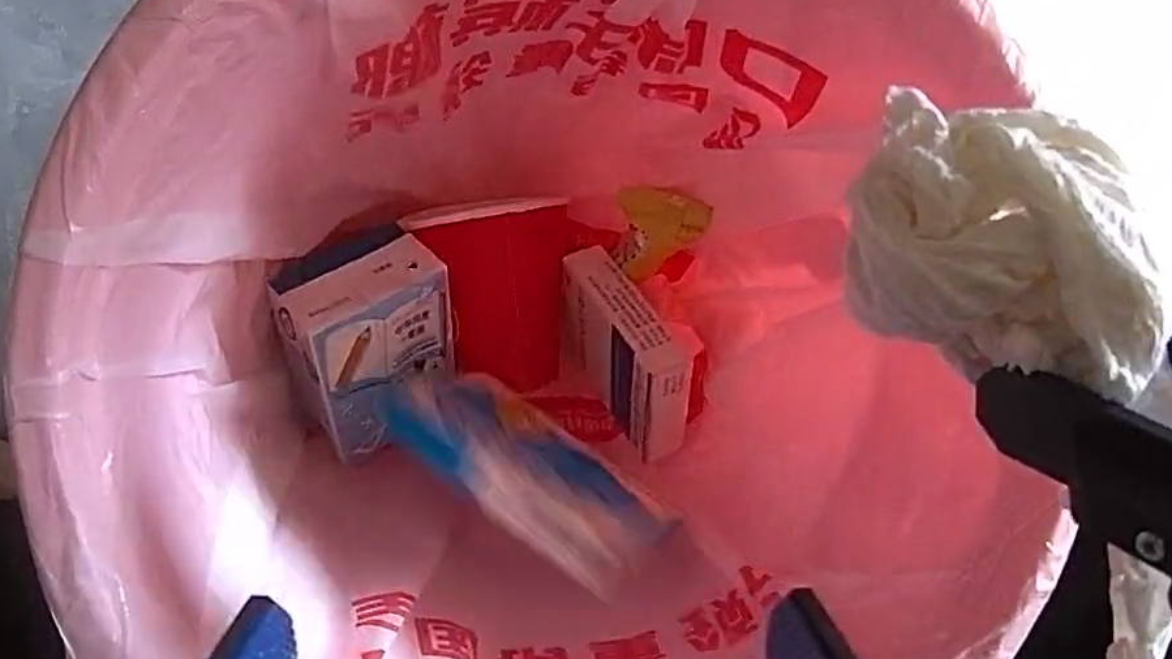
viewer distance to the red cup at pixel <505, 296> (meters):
0.354
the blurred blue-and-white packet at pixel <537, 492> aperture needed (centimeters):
5.1
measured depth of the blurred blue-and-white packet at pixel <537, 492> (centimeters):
32.8
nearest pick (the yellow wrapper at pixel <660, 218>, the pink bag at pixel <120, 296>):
pink bag
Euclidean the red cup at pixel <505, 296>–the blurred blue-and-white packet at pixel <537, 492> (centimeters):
8.9
